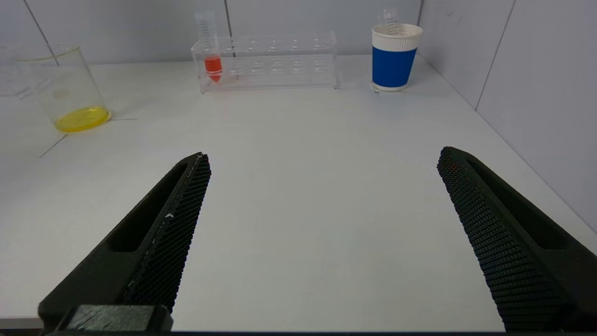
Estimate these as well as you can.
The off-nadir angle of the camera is 52 degrees.
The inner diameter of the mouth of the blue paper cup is 2.7 inches.
